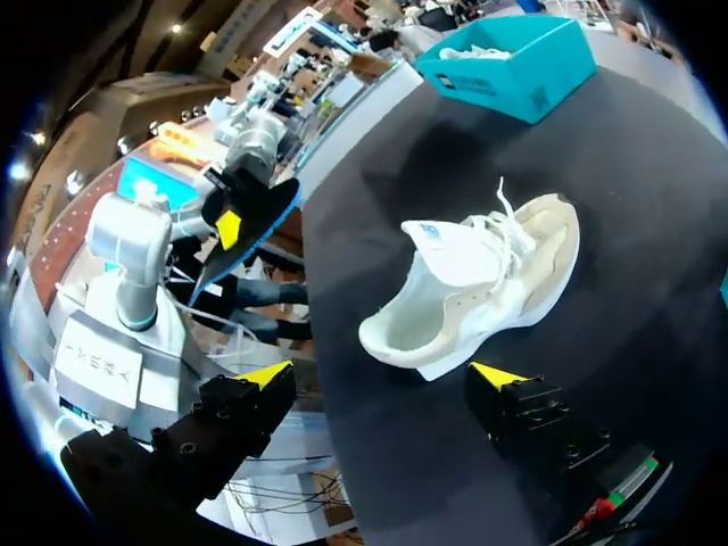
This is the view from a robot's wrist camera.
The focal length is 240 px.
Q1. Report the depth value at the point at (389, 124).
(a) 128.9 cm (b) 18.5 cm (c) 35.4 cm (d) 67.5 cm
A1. d

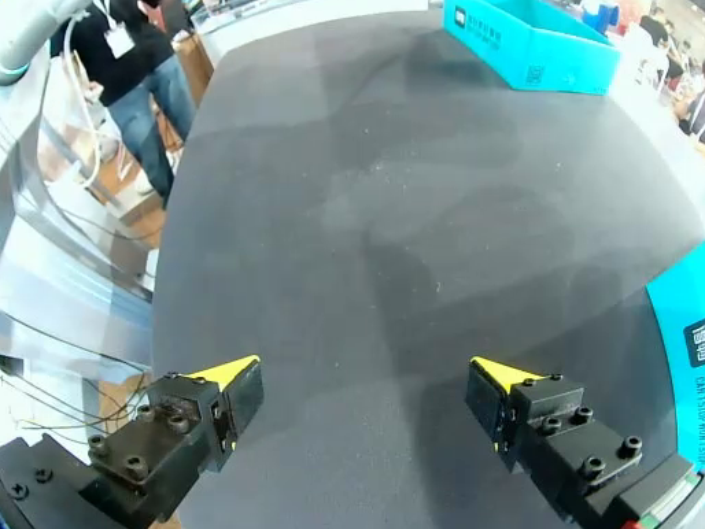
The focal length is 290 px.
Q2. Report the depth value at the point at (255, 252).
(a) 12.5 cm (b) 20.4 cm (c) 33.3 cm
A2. c

